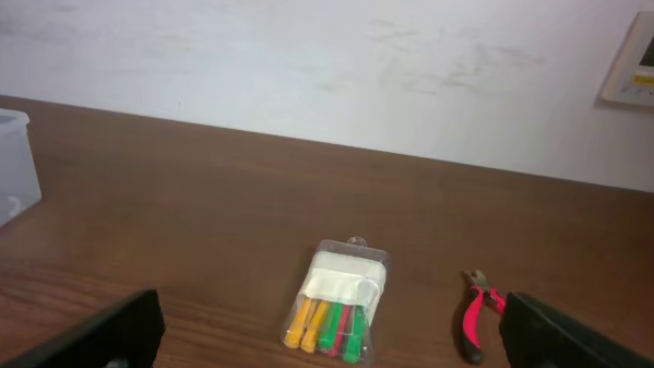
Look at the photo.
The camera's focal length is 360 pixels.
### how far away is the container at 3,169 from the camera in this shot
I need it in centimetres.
34.4 centimetres.

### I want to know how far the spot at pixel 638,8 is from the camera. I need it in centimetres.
47.6 centimetres.

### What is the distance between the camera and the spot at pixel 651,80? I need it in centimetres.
50.5 centimetres.

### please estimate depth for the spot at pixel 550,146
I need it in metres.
0.587 metres.

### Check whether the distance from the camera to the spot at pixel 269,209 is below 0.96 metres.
Yep.

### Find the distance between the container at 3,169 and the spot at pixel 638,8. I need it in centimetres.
78.7 centimetres.

